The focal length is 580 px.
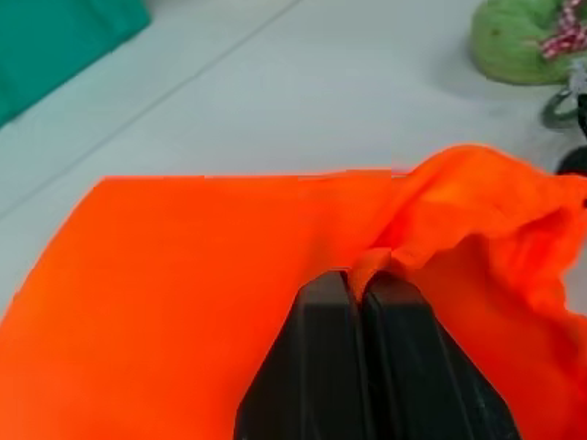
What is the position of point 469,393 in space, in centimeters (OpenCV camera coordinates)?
(2.0, 2.0, 6.4)

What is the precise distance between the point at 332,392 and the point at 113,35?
367mm

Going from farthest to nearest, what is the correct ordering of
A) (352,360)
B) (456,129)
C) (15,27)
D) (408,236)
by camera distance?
1. (15,27)
2. (456,129)
3. (408,236)
4. (352,360)

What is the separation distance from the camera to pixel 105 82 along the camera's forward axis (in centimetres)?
35.6

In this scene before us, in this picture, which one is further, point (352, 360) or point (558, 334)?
point (558, 334)

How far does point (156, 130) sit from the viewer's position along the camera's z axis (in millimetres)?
299

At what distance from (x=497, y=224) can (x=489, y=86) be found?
0.146 meters

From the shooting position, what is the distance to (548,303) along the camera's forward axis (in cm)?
11.1

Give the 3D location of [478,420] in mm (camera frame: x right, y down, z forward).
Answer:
(20, 22, 61)

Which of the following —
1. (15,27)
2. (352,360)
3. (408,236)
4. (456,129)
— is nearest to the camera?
(352,360)

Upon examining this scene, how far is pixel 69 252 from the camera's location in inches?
8.47

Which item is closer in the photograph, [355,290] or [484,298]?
[355,290]

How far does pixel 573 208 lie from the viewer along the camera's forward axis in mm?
111

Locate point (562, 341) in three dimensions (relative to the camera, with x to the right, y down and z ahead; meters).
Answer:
(0.052, 0.024, 0.110)

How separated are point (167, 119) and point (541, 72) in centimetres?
18.0

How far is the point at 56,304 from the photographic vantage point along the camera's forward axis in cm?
20.1

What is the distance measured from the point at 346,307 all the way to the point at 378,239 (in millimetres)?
27

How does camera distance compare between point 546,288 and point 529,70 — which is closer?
point 546,288

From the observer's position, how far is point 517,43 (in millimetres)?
232

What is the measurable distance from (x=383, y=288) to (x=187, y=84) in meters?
0.264

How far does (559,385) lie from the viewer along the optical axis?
110mm

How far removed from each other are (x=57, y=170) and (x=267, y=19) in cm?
14.5

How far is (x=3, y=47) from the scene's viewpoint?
34.5 centimetres
